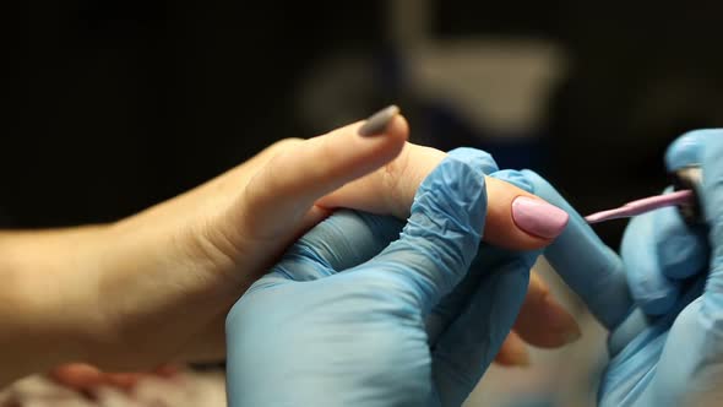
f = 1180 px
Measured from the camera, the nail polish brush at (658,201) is 28.7 cm away.
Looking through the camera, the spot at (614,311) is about 31.1 cm away.
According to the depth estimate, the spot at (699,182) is 28.4 cm from the camera.
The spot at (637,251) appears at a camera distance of 30.3 cm.
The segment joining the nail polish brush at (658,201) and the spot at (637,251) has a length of 2.1 cm.
